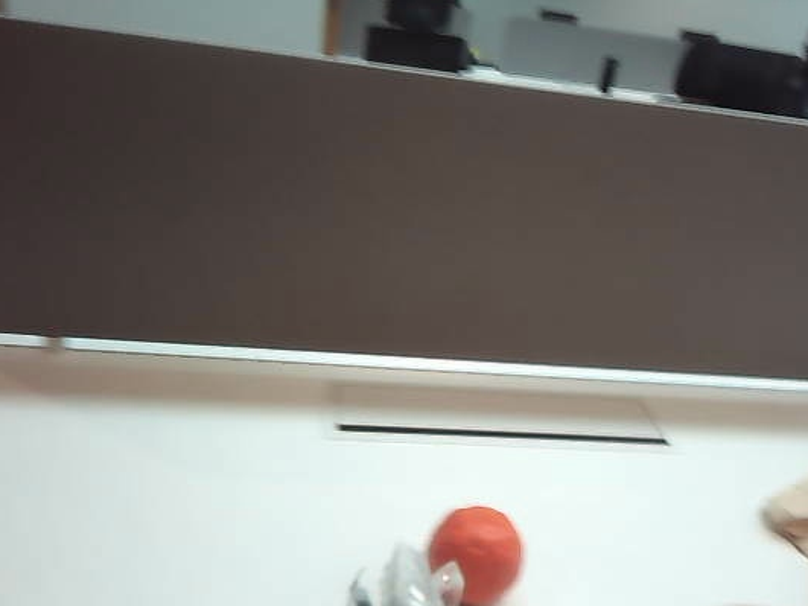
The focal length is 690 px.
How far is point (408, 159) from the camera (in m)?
0.701
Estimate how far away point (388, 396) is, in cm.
78.8
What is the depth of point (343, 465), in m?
0.668
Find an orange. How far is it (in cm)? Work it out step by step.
Location: (480, 539)
Edge pixels: (446, 516), (507, 586)
Span in the image = √((507 − 446)² + (586 − 516)²) = 93 px
Real span ≈ 6.7 cm
Depth = focal length × real span / span in the image = 690 × 6.7 / 93 = 49.7 cm
